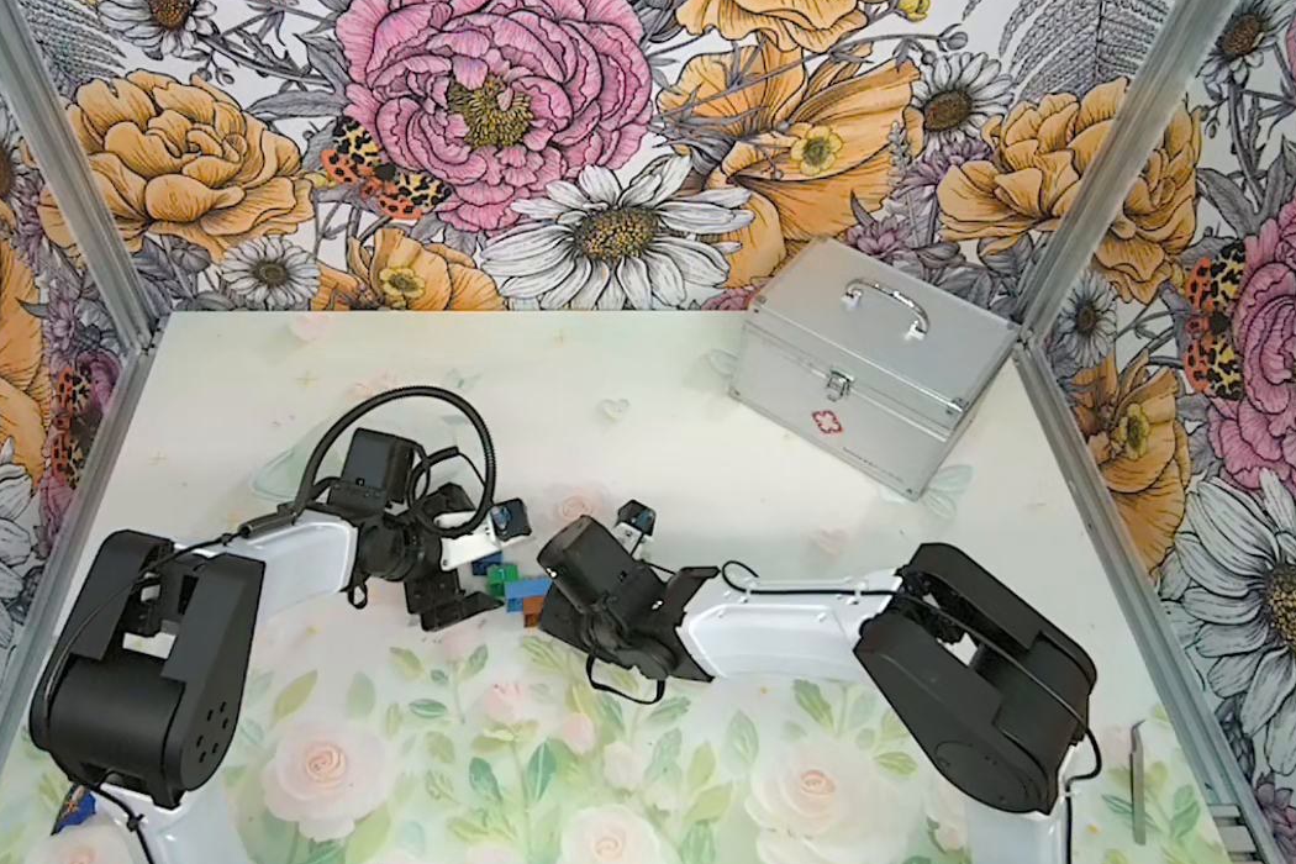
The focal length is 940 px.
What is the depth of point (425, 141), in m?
1.068
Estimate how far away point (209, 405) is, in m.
1.147
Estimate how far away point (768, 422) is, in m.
1.140
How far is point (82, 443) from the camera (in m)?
1.144
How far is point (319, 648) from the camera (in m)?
0.949
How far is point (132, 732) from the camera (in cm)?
49.3
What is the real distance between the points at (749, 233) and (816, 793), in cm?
65.1
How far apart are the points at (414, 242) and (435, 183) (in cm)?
9.9
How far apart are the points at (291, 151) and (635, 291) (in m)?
0.467
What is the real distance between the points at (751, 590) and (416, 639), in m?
0.425
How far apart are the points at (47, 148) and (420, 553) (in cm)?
63.3
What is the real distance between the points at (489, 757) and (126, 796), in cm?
41.1
